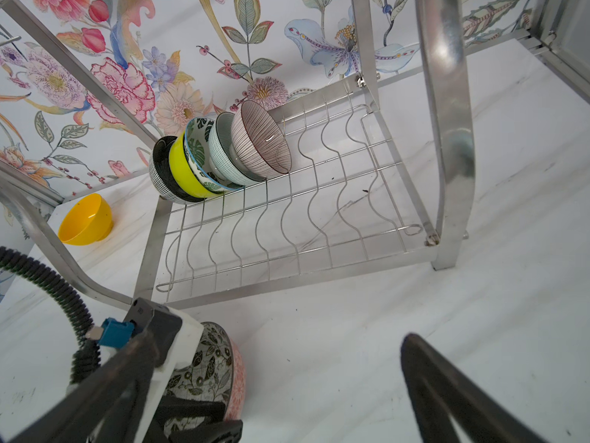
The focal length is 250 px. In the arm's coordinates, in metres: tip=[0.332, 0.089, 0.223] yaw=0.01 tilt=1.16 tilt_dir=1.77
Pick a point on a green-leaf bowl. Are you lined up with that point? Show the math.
Green-leaf bowl: at (201, 143)
Going straight down, the gripper lands at: (357, 388)
Offset right in the image: about -0.166 m
Offset up in the image: about 0.300 m
Image right, in the arm's axes = (cos(yaw), sin(yaw)) = (cos(0.01), sin(0.01)) = (1.000, 0.010)
Image up, in the arm's axes = (-sin(yaw), cos(yaw)) = (-0.010, 1.000)
Move = offset right * image right + offset up * image up = -0.166 * (1.000, 0.010) + 0.300 * (-0.010, 1.000) = (-0.169, 0.298) m
New position = tip + move = (0.332, 0.089) + (-0.169, 0.298) = (0.163, 0.387) m
Distance to move = sqrt((-0.169)^2 + 0.298^2) = 0.343 m
Lined up (within 0.02 m)? 0.343 >= 0.02, so no
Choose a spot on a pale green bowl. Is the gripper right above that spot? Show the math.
Pale green bowl: at (221, 153)
Going straight down, the gripper lands at: (357, 388)
Offset right in the image: about -0.112 m
Offset up in the image: about 0.241 m
Image right, in the arm's axes = (cos(yaw), sin(yaw)) = (cos(0.01), sin(0.01)) = (1.000, 0.010)
Image up, in the arm's axes = (-sin(yaw), cos(yaw)) = (-0.010, 1.000)
Move = offset right * image right + offset up * image up = -0.112 * (1.000, 0.010) + 0.241 * (-0.010, 1.000) = (-0.114, 0.240) m
New position = tip + move = (0.332, 0.089) + (-0.114, 0.240) = (0.218, 0.329) m
Distance to move = sqrt((-0.114)^2 + 0.240^2) = 0.266 m
Lined up (within 0.02 m)? 0.266 >= 0.02, so no
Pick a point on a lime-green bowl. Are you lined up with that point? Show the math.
Lime-green bowl: at (184, 173)
Going straight down, the gripper lands at: (357, 388)
Offset right in the image: about -0.177 m
Offset up in the image: about 0.238 m
Image right, in the arm's axes = (cos(yaw), sin(yaw)) = (cos(0.01), sin(0.01)) = (1.000, 0.010)
Image up, in the arm's axes = (-sin(yaw), cos(yaw)) = (-0.010, 1.000)
Move = offset right * image right + offset up * image up = -0.177 * (1.000, 0.010) + 0.238 * (-0.010, 1.000) = (-0.179, 0.236) m
New position = tip + move = (0.332, 0.089) + (-0.179, 0.236) = (0.153, 0.325) m
Distance to move = sqrt((-0.179)^2 + 0.236^2) = 0.296 m
Lined up (within 0.02 m)? 0.296 >= 0.02, so no
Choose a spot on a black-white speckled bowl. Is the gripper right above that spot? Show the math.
Black-white speckled bowl: at (160, 173)
Going straight down, the gripper lands at: (357, 388)
Offset right in the image: about -0.215 m
Offset up in the image: about 0.244 m
Image right, in the arm's axes = (cos(yaw), sin(yaw)) = (cos(0.01), sin(0.01)) = (1.000, 0.010)
Image up, in the arm's axes = (-sin(yaw), cos(yaw)) = (-0.010, 1.000)
Move = offset right * image right + offset up * image up = -0.215 * (1.000, 0.010) + 0.244 * (-0.010, 1.000) = (-0.217, 0.242) m
New position = tip + move = (0.332, 0.089) + (-0.217, 0.242) = (0.115, 0.331) m
Distance to move = sqrt((-0.217)^2 + 0.242^2) = 0.325 m
Lined up (within 0.02 m)? 0.325 >= 0.02, so no
